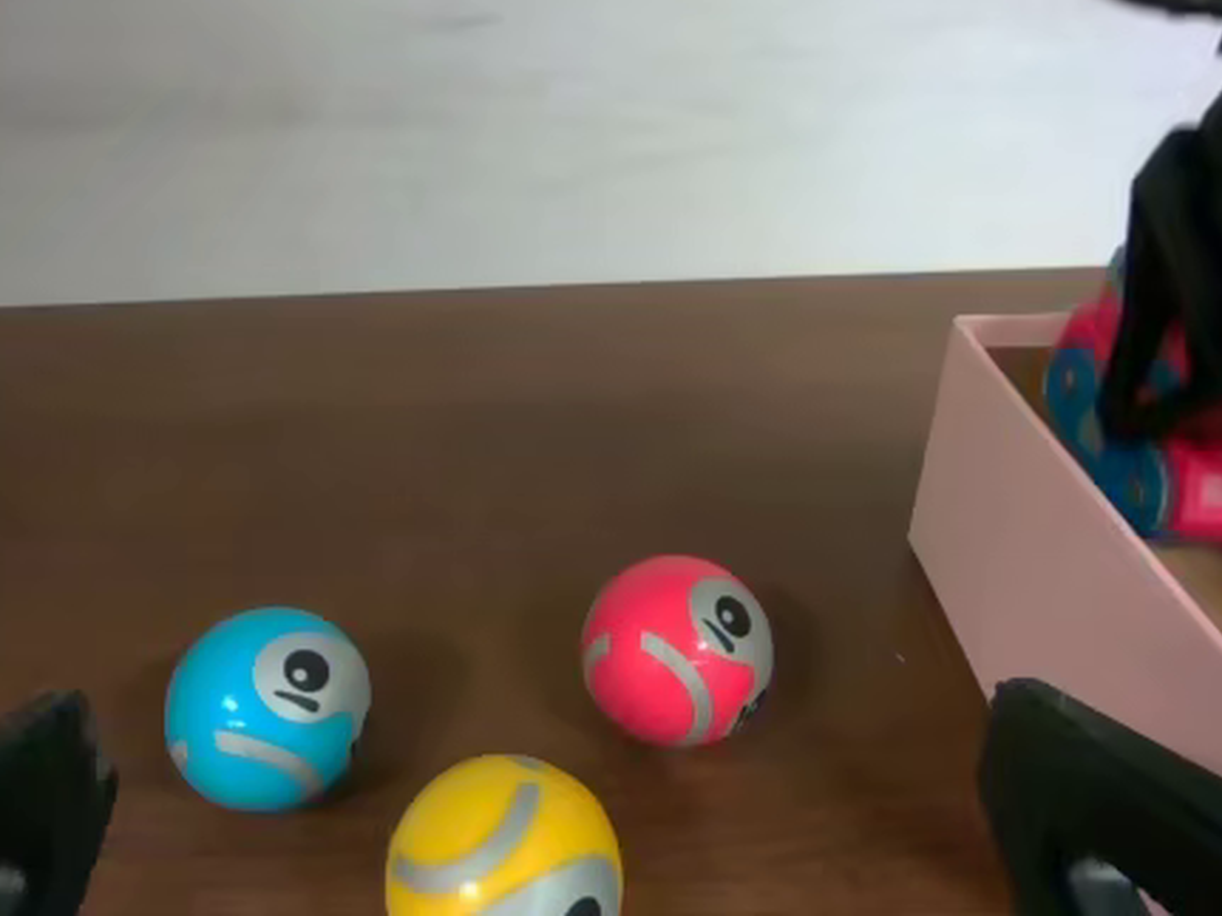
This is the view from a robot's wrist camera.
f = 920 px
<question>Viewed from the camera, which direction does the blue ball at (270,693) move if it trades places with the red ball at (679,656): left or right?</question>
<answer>right</answer>
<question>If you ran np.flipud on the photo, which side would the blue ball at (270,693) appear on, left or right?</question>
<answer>left</answer>
